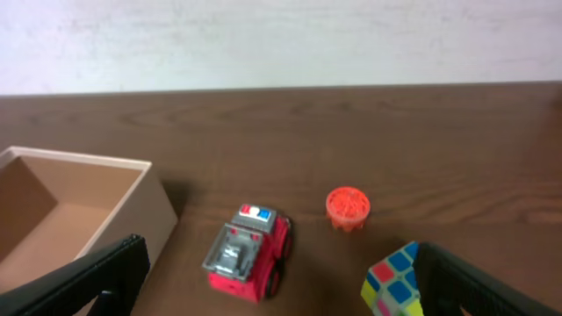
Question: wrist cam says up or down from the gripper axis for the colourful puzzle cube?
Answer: The gripper should go down.

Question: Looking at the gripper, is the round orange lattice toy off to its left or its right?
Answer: Looks like right.

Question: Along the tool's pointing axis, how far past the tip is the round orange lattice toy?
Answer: About 21.2 cm along the axis.

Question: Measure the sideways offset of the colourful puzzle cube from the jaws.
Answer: Around 9.1 cm to the right.

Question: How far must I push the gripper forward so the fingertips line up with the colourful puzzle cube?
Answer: About 9.5 cm.

